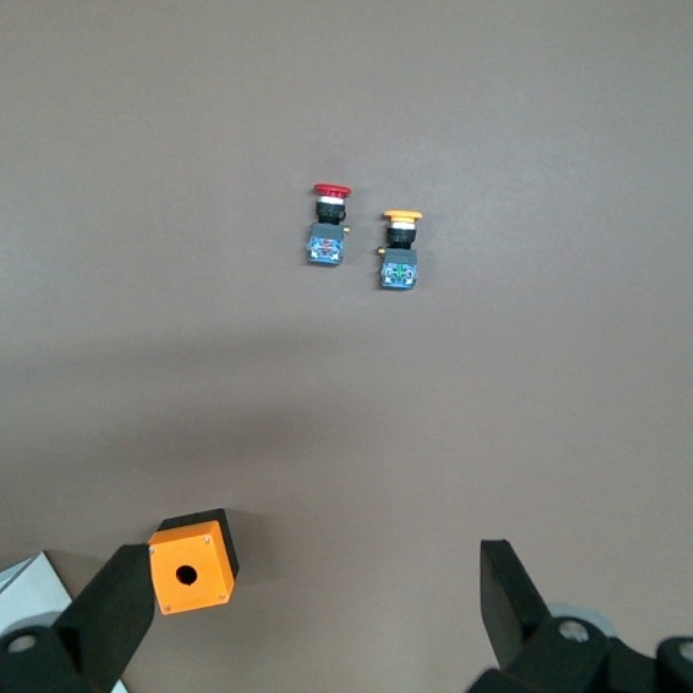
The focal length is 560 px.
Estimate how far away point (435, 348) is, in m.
0.598
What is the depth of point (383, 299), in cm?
58.9
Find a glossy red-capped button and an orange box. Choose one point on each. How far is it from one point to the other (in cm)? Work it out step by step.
Glossy red-capped button: pixel (325, 188), depth ≈ 54.5 cm
Orange box: pixel (194, 559), depth ≈ 56.6 cm
Gap across the image ≈ 39.4 cm
Depth gap = 56.6 − 54.5 = 2.1 cm
Straight-line distance = √(gap across the image² + depth gap²) = √(39.4² + 2.1²) = 39.5 cm
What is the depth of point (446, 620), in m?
0.645
